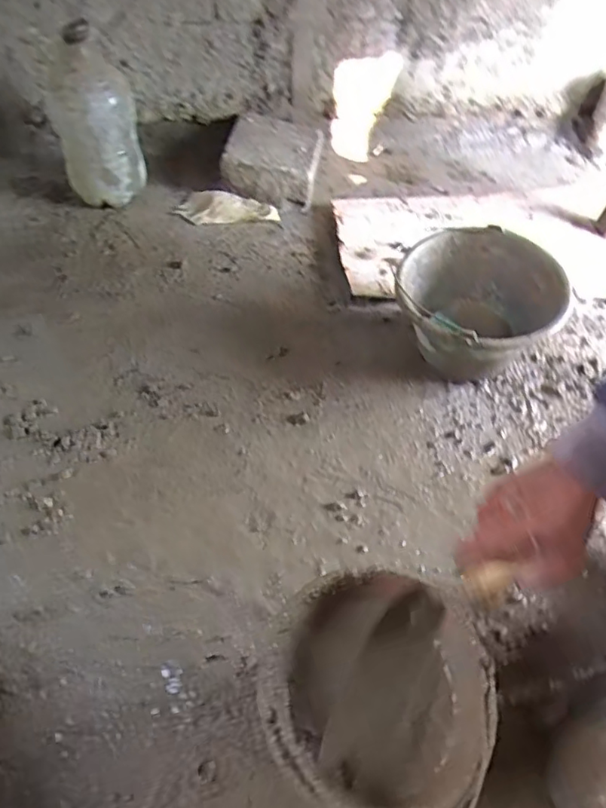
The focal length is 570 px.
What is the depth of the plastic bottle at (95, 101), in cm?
114.0
